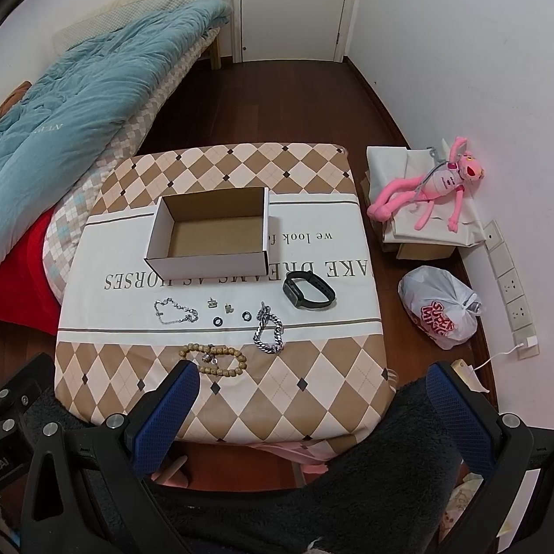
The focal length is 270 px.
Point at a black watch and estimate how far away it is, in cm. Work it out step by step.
Position in the image: (292, 290)
Edges: (283, 289), (333, 289)
Size in the image = 333 - 283 = 50 px
True size ≈ 7.4 cm
Distance from the camera = focal length · true size / size in the image = 270 · 7.4 / 50 = 40.0 cm
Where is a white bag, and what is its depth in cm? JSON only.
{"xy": [445, 308], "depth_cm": 72.0}
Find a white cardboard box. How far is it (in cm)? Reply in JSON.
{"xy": [209, 232], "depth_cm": 43.2}
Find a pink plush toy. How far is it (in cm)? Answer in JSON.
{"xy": [447, 177], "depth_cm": 77.3}
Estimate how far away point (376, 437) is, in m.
0.331
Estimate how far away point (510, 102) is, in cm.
49.5
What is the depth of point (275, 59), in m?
1.684
